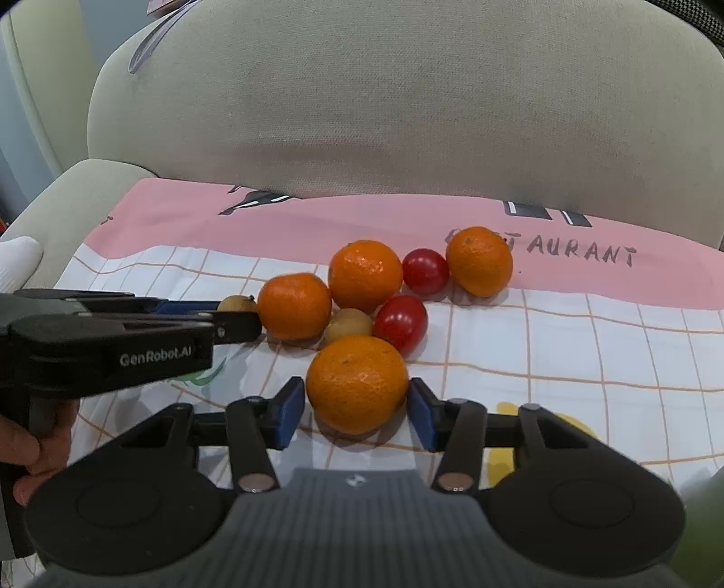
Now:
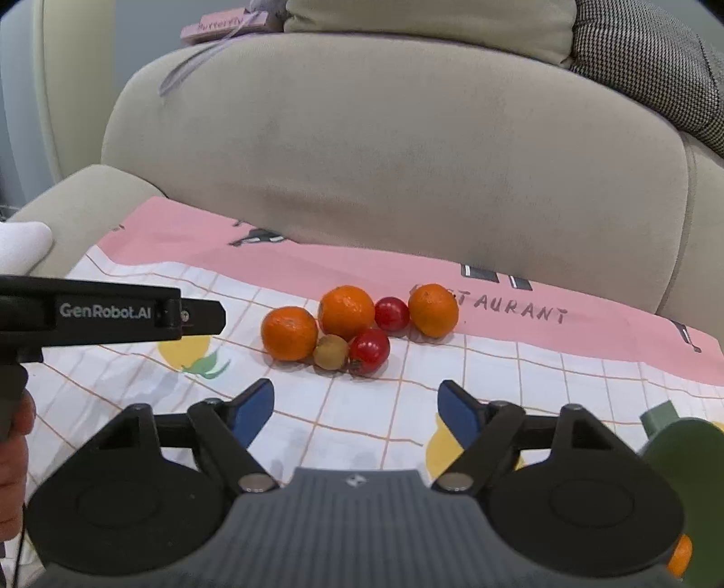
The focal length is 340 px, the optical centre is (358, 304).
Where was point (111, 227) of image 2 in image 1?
[99, 221]
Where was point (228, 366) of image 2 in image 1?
[223, 366]
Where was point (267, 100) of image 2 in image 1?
[245, 47]
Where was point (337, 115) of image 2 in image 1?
[327, 46]
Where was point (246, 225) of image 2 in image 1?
[244, 188]
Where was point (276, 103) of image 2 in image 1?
[255, 48]
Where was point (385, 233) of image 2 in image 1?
[406, 172]
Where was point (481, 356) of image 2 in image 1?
[547, 317]
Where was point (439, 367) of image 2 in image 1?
[495, 336]
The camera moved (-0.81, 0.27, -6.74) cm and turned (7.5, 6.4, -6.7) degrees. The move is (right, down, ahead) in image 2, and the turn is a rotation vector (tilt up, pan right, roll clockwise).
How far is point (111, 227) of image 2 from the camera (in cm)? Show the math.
Match in image 1: (99, 221)
Lens distortion: too large to triangulate
Estimated depth ~ 37.4 cm
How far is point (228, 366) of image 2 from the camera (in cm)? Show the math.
Match in image 1: (223, 366)
Lens distortion: too large to triangulate
Estimated depth ~ 24.3 cm
